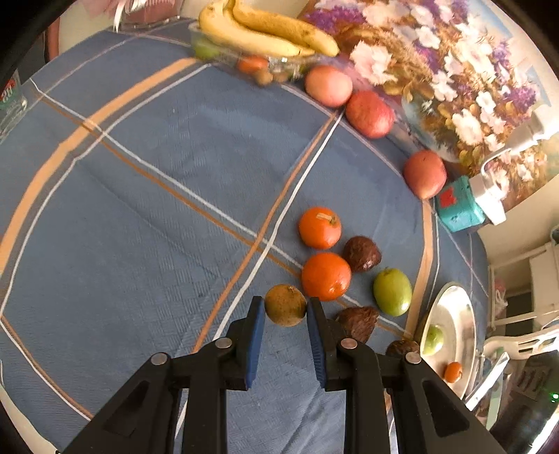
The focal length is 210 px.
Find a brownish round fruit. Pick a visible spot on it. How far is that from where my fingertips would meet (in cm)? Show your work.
Where the fingertips would meet: pixel (282, 301), depth ~ 13.1 cm
Brownish round fruit: pixel (285, 305), depth ~ 11.2 cm
Ahead = object depth - fingertip depth = 11.2 - 13.1 = -1.9 cm
Right of the fingertips ~ 0.2 cm
Down from the fingertips ~ -0.3 cm
Straight-line distance = sqrt(ahead**2 + right**2 + down**2) = sqrt((-1.9)**2 + 0.2**2 + (-0.3)**2) = 1.9 cm
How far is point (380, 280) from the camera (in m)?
0.189
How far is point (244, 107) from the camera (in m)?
0.204
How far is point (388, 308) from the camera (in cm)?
18.4
